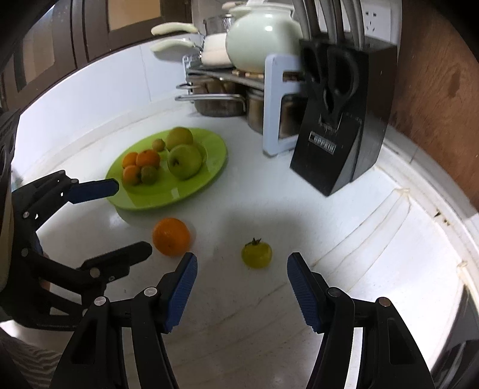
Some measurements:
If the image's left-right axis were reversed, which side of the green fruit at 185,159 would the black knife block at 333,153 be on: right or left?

Left

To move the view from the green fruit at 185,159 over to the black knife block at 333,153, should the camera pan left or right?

Right

